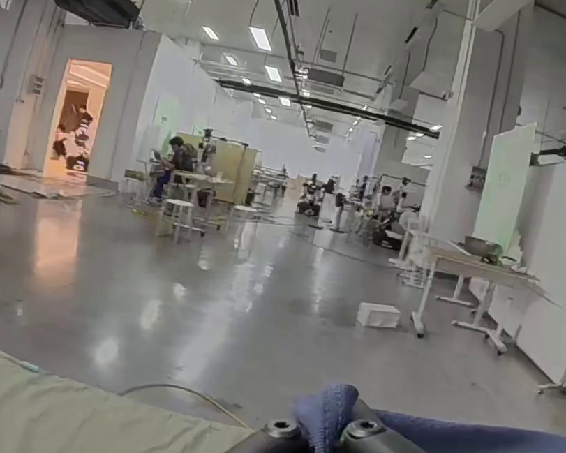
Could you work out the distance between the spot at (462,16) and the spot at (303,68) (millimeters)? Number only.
3265
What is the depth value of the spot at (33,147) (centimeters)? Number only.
652.3
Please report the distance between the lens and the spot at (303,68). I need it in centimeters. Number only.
762.6
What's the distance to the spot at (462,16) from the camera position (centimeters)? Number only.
593.4
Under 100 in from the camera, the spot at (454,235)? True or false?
False.
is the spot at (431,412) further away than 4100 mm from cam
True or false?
False.
